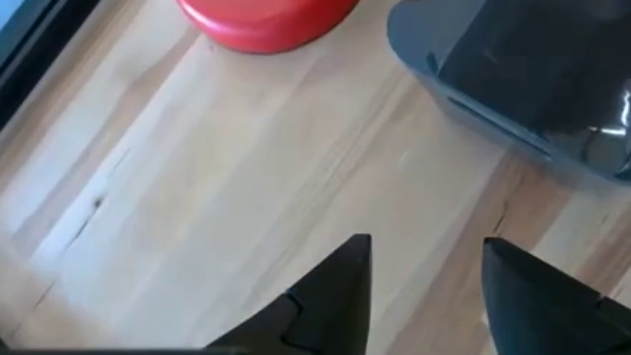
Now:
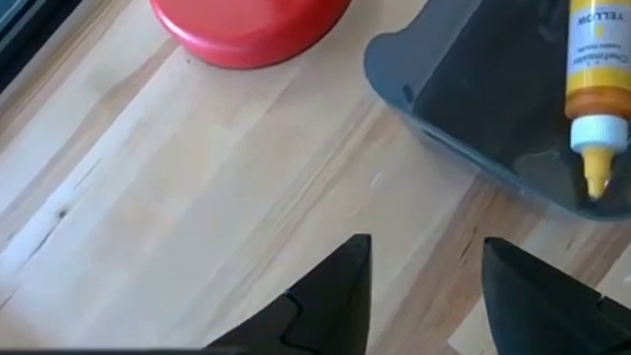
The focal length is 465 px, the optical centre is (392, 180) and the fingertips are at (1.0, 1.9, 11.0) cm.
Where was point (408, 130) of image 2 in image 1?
[434, 102]
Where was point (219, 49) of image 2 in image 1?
[241, 34]
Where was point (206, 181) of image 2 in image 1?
[234, 165]
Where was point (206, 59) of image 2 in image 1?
[229, 45]
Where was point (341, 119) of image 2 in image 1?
[366, 99]
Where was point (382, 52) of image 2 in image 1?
[406, 18]
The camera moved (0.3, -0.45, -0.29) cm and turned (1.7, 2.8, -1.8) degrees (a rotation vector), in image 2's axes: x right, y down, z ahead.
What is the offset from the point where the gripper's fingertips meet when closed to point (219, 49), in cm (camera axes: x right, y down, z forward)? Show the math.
Match in image 1: (241, 34)
Lens distortion: small
With the camera's turn undone = (241, 34) rotated by (-1.7, -2.8, 1.8) degrees = (221, 42)
Shift in y = 42 − 49 = -7 px, too small to triangulate
Depth ≈ 29.6 cm
Right of the camera = (x − centre x) × depth / focal length = (219 − 392) × 29.6 / 465 = -11.0 cm
Down from the camera = (y − centre y) × depth / focal length = (49 − 180) × 29.6 / 465 = -8.3 cm
Offset = (right, down, depth) − fingertips = (-11.0, -8.3, 29.6) − (1.0, 1.9, 11.0) = (-12.0, -10.2, 18.6) cm
Between the fingers? no
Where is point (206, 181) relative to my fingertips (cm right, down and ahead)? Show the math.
Match in image 1: (234, 165)
Lens distortion: small
With the camera's turn undone = (234, 165) rotated by (-1.7, -2.8, 1.8) degrees = (209, 173)
Shift in y = 173 − 181 = -8 px, too small to triangulate
Depth ≈ 30.1 cm
Right of the camera = (x − centre x) × depth / focal length = (206 − 392) × 30.1 / 465 = -12.0 cm
Down from the camera = (y − centre y) × depth / focal length = (181 − 180) × 30.1 / 465 = 0.1 cm
Offset = (right, down, depth) − fingertips = (-12.0, 0.1, 30.1) − (1.0, 1.9, 11.0) = (-13.0, -1.8, 19.1) cm
Between the fingers? no
